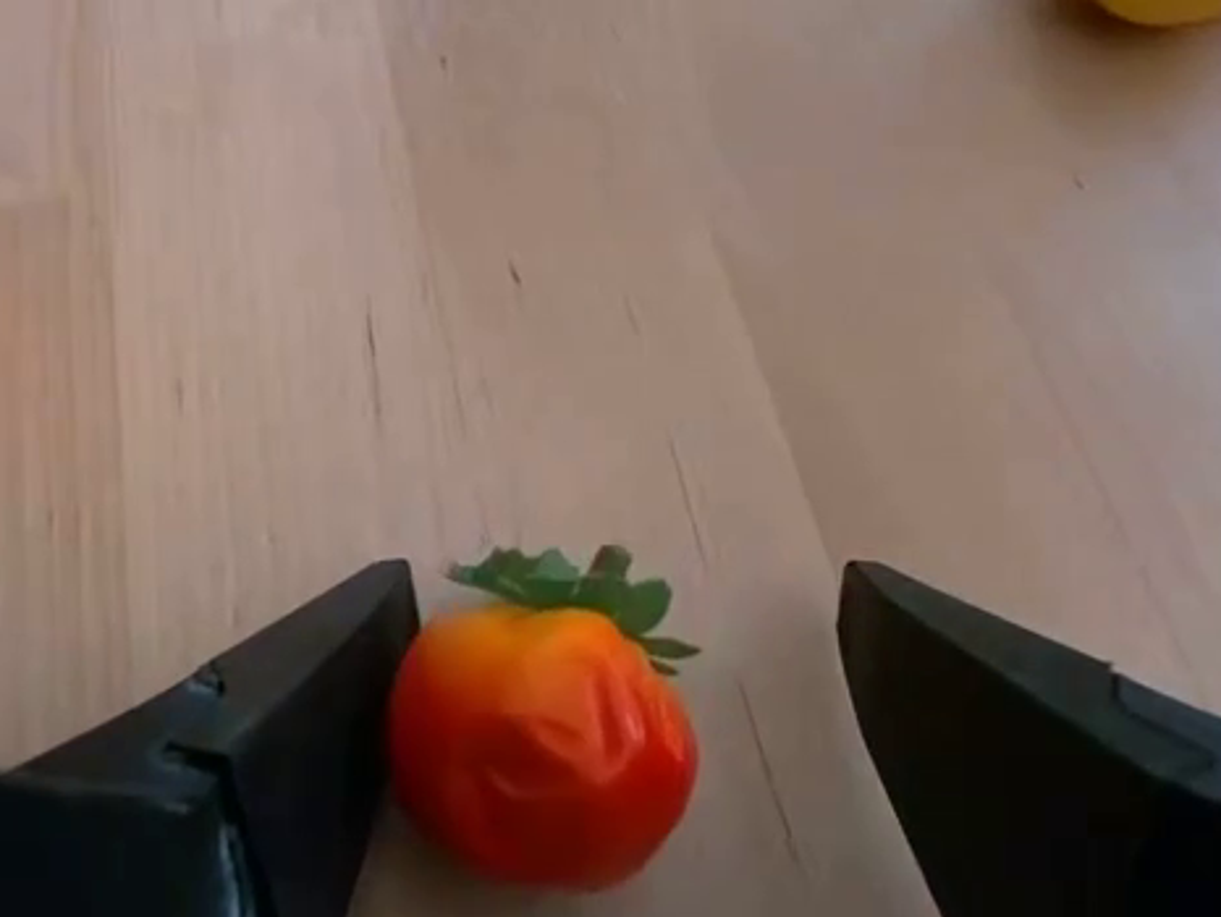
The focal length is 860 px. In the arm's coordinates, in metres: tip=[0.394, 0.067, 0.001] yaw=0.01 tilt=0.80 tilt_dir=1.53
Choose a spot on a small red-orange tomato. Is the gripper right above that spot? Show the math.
Small red-orange tomato: pixel (543, 742)
Spot straight below the gripper: (623, 615)
Error right in the picture ≈ -0.011 m
Error up in the picture ≈ -0.019 m
Picture right, in the arm's axes = (cos(yaw), sin(yaw)) = (cos(0.01), sin(0.01)) = (1.000, 0.010)
Picture up, in the arm's axes = (-sin(yaw), cos(yaw)) = (-0.010, 1.000)
Move = error right × picture right + error up × picture up = -0.011 × (1.000, 0.010) + (-0.019) × (-0.010, 1.000) = (-0.011, -0.019) m
Target = tip + move = (0.394, 0.067) + (-0.011, -0.019) = (0.383, 0.048) m
Length of the move = √((-0.011)² + (-0.019)²) = 0.022 m
Lined up (within 0.02 m)? 0.022 ≥ 0.02, so no
